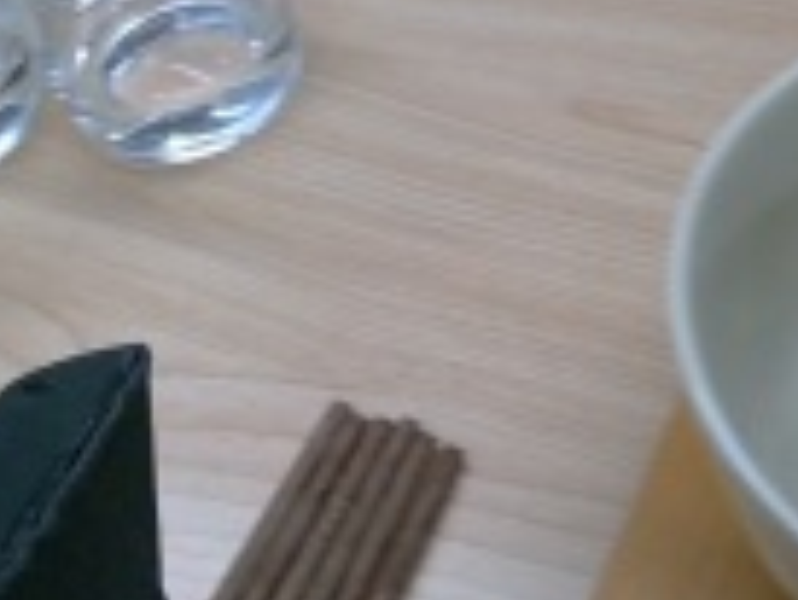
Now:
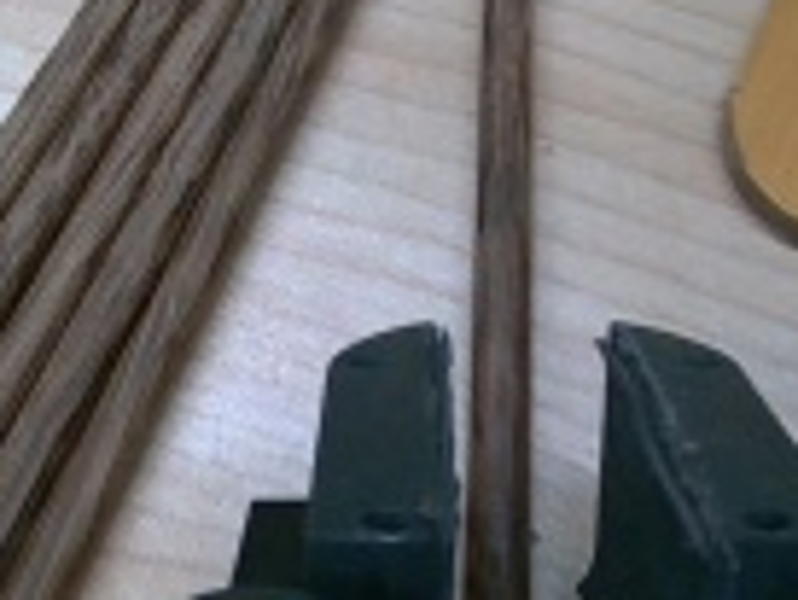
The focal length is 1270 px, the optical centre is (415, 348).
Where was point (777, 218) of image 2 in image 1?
out of view
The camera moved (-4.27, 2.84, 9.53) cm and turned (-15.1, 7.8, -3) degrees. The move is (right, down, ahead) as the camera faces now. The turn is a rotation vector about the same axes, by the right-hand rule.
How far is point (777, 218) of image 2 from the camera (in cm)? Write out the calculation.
Match in image 1: out of view, so can't triangulate
Depth ≈ 13.1 cm
